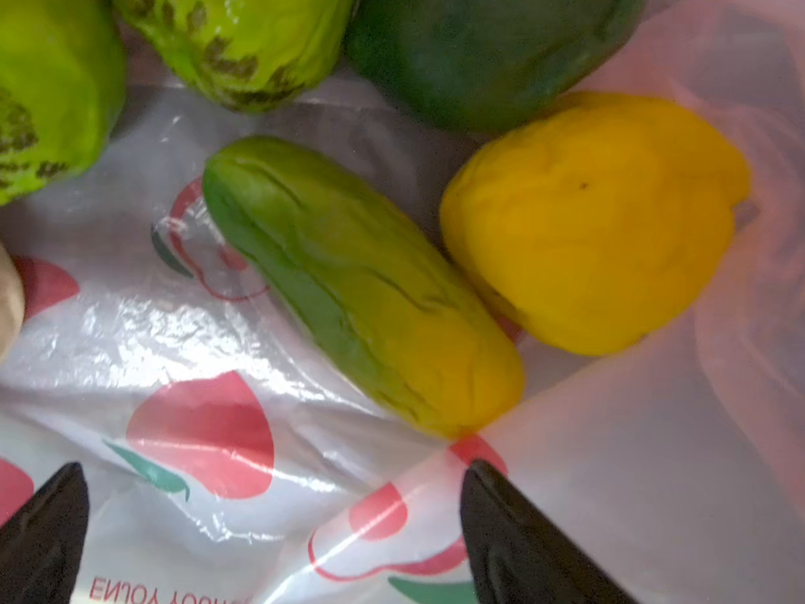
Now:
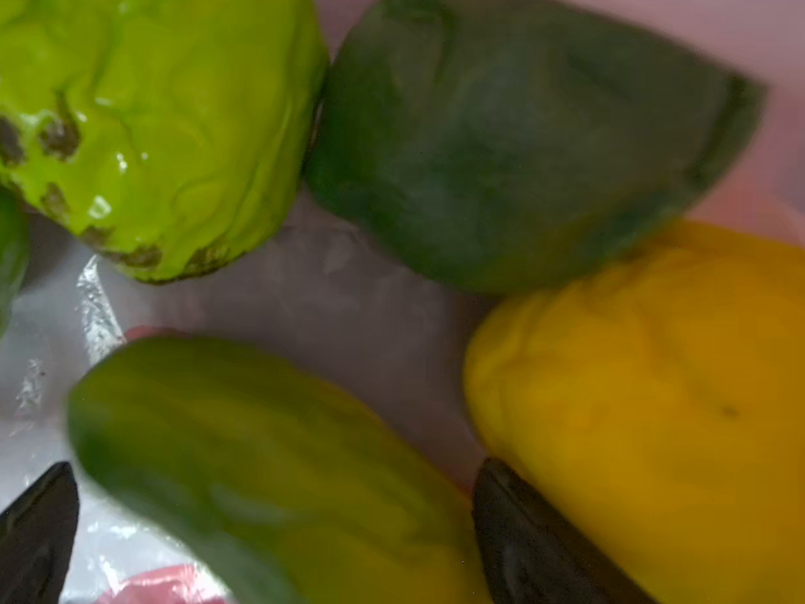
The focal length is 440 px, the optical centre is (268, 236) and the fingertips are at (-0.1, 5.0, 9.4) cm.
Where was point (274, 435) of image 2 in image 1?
[344, 209]
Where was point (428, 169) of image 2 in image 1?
[434, 21]
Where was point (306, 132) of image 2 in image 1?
[350, 8]
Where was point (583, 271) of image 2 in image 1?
[519, 120]
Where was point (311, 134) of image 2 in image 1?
[352, 12]
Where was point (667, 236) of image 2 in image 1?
[570, 100]
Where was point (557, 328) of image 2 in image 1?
[494, 156]
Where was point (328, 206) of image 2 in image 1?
[360, 68]
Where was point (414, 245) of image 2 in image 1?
[419, 84]
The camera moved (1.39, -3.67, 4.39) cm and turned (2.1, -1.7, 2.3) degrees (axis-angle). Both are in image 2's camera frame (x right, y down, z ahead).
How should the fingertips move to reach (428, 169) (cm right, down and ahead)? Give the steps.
Same point in image 1: (434, 21)
Lens distortion: small, but non-square pixels can throw off triangulation
Depth by eye ~ 7.8 cm
Right of the camera = (x - centre x) * depth / focal length = (428 - 268) * 7.8 / 440 = 2.8 cm
Down from the camera = (y - centre y) * depth / focal length = (169 - 236) * 7.8 / 440 = -1.2 cm
Offset = (right, down, depth) - fingertips = (2.8, -1.2, 7.8) - (-0.1, 5.0, 9.4) = (2.9, -6.2, -1.6) cm
Would closing now pinch that exact spot? no
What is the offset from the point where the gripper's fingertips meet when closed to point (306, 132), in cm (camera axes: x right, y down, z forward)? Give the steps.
Same point in image 1: (350, 8)
Lens distortion: small, but non-square pixels can throw off triangulation
Depth by eye ~ 8.9 cm
Right of the camera = (x - centre x) * depth / focal length = (306 - 268) * 8.9 / 440 = 0.8 cm
Down from the camera = (y - centre y) * depth / focal length = (132 - 236) * 8.9 / 440 = -2.1 cm
Offset = (right, down, depth) - fingertips = (0.8, -2.1, 8.9) - (-0.1, 5.0, 9.4) = (0.9, -7.1, -0.5) cm
Would closing now pinch that exact spot? no
